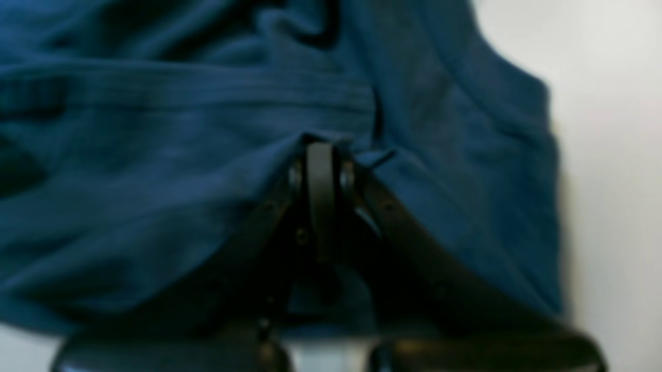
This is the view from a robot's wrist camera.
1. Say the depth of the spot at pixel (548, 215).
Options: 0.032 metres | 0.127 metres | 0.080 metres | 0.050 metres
0.127 metres
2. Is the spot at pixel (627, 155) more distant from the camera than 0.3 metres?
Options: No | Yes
No
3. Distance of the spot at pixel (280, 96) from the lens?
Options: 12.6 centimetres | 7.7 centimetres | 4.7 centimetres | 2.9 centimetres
12.6 centimetres
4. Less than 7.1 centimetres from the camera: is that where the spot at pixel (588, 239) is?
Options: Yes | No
No
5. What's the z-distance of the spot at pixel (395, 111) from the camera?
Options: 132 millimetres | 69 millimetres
132 millimetres
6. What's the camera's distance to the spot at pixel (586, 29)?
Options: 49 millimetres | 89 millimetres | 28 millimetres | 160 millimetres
160 millimetres
